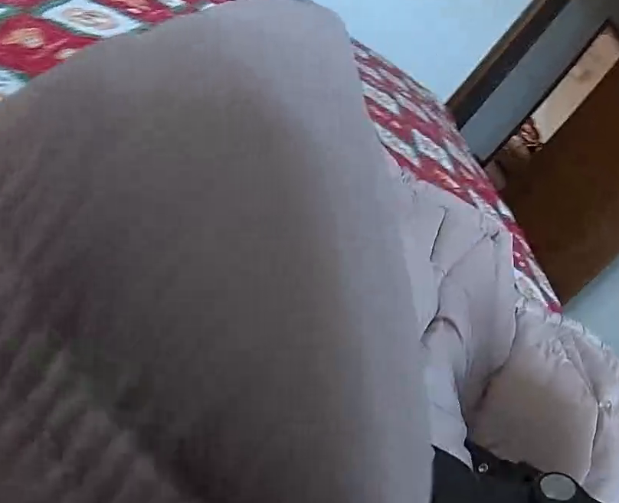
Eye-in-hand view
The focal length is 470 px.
estimated depth of point column 594, row 277 - 1.96 metres
viewer distance to point column 520, row 430 - 0.25 metres
point column 376, row 26 compared to point column 125, row 357, nearer - point column 125, row 357
